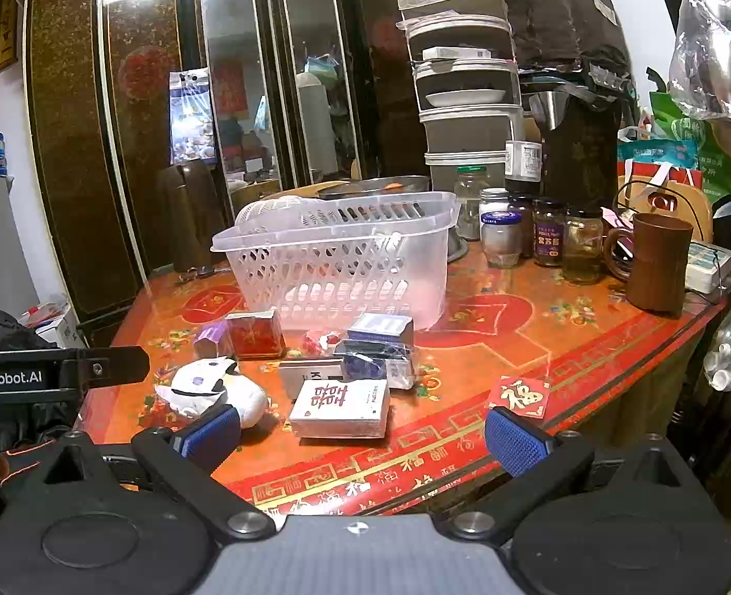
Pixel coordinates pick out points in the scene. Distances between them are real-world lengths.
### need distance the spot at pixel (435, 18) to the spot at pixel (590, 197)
474 mm.

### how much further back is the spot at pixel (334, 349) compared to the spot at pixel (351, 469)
113 mm.

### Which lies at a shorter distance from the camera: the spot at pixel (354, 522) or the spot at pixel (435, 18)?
The spot at pixel (354, 522).

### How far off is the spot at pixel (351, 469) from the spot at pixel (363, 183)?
963 mm.

